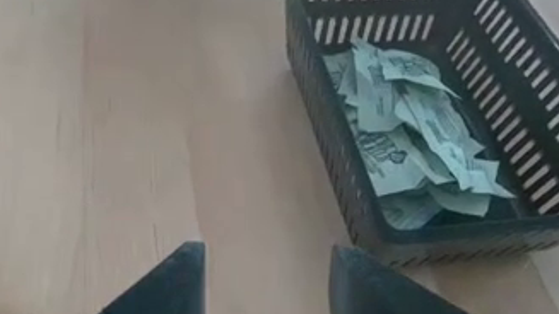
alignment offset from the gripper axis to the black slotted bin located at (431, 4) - Right 0.100 metres, up 0.044 metres.
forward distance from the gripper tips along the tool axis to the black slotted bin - 0.206 metres.
